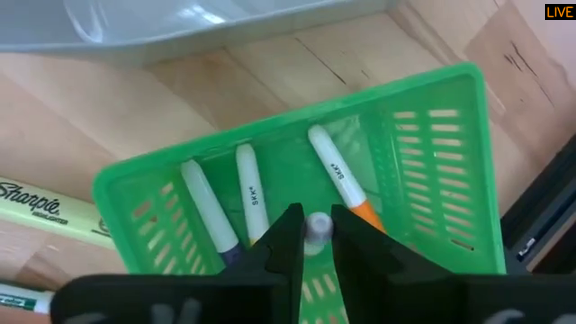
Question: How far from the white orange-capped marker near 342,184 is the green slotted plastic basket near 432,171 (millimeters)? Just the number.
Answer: 47

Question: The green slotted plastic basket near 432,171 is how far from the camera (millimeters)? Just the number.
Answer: 151

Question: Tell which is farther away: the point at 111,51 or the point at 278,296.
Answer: point at 111,51

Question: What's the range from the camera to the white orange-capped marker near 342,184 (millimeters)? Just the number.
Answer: 158

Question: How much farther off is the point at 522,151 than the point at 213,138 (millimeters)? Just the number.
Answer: 94

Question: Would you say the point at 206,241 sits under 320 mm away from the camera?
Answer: Yes.

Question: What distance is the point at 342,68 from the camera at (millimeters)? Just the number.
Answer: 161

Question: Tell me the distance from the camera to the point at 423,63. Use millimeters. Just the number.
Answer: 169

